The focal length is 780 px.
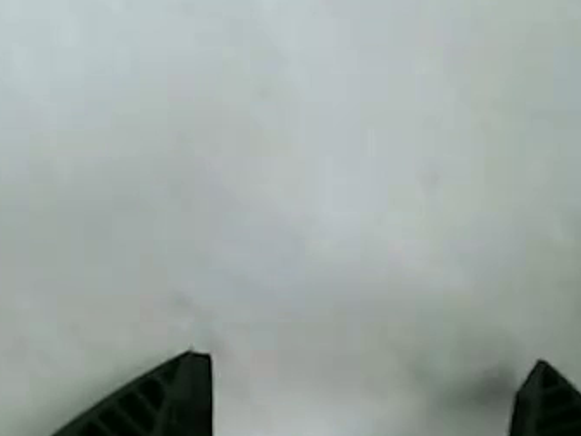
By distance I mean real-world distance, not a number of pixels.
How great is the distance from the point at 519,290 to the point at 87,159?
6.8 centimetres

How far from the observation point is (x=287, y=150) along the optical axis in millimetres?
116

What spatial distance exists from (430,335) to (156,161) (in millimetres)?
50

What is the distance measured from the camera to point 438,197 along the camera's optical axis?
0.391 ft

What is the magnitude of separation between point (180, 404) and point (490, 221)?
5.4 cm

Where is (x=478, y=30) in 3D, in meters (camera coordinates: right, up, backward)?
(0.026, 0.026, -0.115)

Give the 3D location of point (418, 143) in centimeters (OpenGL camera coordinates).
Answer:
(1.9, 1.1, -11.7)

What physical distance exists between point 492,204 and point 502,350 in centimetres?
2.4

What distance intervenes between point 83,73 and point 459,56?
0.054m

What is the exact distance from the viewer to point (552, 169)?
120 millimetres

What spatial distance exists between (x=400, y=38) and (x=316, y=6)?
0.013 m

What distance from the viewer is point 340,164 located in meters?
0.117

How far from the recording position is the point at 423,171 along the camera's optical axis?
11.8cm

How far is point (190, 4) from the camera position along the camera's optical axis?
0.111 m

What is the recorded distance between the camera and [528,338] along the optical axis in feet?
0.409

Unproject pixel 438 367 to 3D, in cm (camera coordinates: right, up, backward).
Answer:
(2.3, -2.4, -12.5)

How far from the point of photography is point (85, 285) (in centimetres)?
11.7

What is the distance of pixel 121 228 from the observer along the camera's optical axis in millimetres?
116
